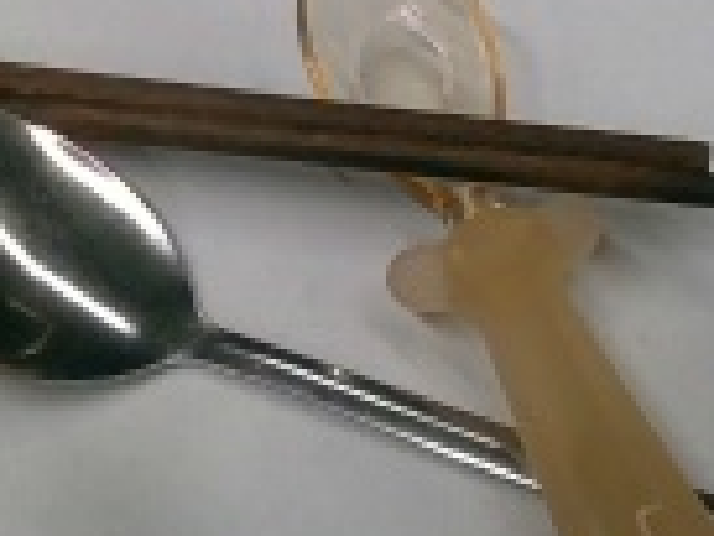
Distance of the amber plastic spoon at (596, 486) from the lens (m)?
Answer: about 0.12 m
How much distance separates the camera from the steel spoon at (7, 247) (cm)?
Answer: about 14 cm
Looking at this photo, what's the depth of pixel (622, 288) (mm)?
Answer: about 151 mm
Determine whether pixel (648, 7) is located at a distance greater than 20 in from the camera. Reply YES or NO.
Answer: NO
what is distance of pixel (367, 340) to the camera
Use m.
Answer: about 0.15 m
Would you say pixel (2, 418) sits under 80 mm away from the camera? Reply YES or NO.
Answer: NO
